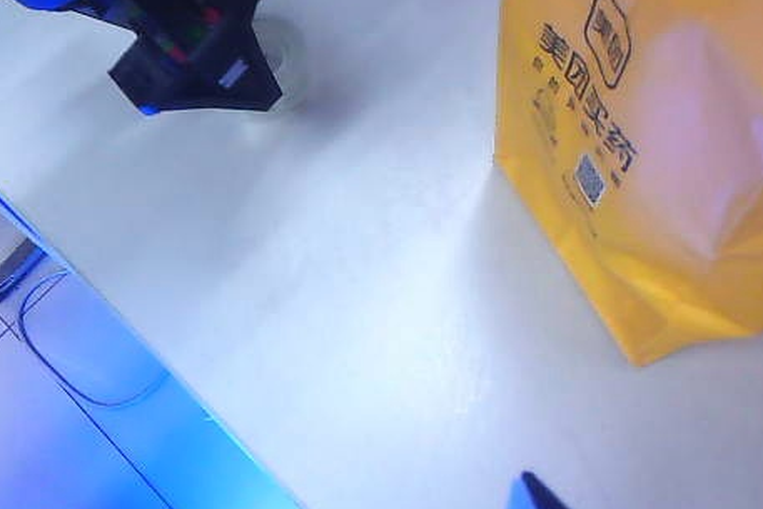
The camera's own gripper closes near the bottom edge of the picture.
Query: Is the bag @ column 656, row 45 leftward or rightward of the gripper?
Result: Right.
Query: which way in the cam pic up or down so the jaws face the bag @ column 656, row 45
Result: Up.
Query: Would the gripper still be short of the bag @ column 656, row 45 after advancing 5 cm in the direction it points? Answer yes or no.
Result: Yes.
